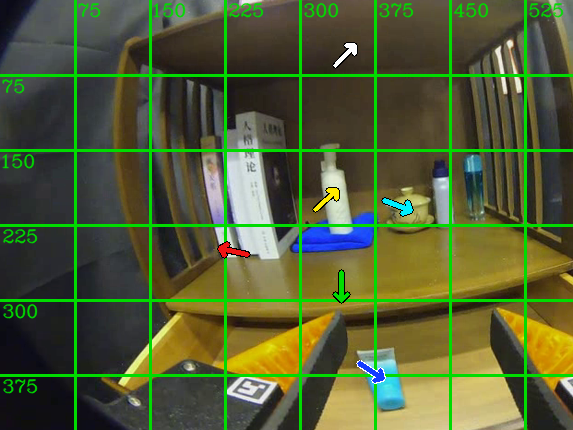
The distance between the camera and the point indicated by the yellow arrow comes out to 517 mm.
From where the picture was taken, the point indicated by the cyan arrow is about 480 mm away.
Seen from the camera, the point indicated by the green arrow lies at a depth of 322 mm.
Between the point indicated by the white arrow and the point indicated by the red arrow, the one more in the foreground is the point indicated by the white arrow.
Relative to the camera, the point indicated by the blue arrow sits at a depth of 272 mm.
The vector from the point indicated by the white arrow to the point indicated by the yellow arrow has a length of 278 mm.
